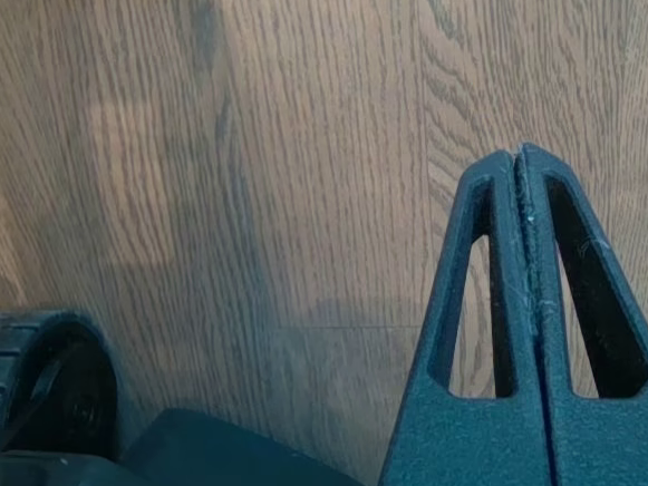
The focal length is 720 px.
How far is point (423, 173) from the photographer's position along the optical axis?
477mm

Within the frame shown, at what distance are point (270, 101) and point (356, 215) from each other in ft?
0.316

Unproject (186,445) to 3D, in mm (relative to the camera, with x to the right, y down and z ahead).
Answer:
(-96, 147, 558)

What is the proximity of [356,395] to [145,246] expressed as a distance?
0.639ft

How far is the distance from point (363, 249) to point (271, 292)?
0.081 m

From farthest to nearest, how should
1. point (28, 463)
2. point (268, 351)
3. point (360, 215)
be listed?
point (268, 351), point (360, 215), point (28, 463)

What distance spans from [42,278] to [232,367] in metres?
0.155

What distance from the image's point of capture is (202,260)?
1.802 ft

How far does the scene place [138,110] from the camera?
0.504m

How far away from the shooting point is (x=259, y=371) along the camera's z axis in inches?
23.08

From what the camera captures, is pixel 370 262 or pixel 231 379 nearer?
pixel 370 262

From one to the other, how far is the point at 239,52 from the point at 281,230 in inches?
4.99

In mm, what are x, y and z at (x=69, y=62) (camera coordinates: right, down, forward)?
(-162, -118, 499)

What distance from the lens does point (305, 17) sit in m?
0.449

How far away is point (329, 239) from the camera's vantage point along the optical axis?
0.518m

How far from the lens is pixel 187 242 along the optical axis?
545 millimetres

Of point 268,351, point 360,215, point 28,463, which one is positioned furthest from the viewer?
point 268,351

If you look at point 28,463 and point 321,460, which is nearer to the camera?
point 28,463

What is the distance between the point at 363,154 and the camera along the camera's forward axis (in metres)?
0.482

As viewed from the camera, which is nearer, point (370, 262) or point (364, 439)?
point (370, 262)

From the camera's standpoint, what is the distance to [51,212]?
1.827 ft

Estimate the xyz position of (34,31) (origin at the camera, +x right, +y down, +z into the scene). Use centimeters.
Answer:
(-18.3, -13.7, 49.4)

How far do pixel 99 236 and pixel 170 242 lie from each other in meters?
0.052
